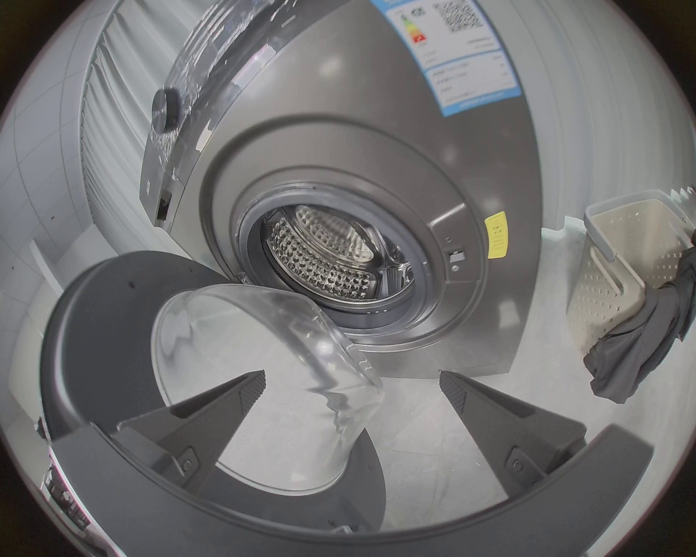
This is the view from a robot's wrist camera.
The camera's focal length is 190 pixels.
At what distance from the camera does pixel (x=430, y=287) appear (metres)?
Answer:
0.226 meters
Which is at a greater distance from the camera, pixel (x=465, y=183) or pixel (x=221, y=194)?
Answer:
Pixel (x=221, y=194)
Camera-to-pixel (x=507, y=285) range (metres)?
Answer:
0.187 meters
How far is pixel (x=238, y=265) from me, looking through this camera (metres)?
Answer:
0.320 meters
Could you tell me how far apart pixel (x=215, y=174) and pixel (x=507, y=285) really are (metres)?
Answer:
0.380 meters
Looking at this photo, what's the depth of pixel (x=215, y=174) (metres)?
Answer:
0.184 meters
